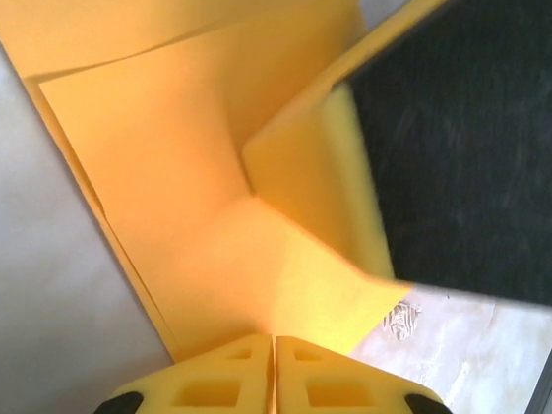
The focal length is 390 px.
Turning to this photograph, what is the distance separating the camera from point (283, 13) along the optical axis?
0.098m

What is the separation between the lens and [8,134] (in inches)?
2.56

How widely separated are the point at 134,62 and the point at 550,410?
25.6 centimetres

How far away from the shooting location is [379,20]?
0.120 meters

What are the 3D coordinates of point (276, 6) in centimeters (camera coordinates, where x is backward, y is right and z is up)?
(-9.6, 0.0, 5.0)

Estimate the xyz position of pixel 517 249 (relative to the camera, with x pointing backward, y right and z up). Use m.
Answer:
(-0.051, 0.032, -0.006)

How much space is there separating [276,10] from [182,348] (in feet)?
0.273

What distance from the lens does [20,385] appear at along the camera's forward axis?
0.065 meters

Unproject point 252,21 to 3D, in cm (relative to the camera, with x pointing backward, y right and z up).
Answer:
(-9.2, -0.6, 4.4)

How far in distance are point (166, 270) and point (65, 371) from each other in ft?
0.084

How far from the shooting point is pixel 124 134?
75 mm

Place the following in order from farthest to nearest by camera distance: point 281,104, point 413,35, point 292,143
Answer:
point 281,104 > point 292,143 > point 413,35

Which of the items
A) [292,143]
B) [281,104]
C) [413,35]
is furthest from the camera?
[281,104]

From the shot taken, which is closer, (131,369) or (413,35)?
(413,35)

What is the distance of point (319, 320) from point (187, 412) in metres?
0.054

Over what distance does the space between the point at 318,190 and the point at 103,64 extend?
4.7cm

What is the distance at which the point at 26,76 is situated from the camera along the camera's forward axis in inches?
2.59

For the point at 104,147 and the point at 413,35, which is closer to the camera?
the point at 413,35

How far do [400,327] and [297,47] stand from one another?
91 millimetres

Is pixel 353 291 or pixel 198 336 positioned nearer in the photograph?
pixel 198 336

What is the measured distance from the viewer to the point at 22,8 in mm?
65

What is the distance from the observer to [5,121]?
0.065m

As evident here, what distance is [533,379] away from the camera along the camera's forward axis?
0.182 m
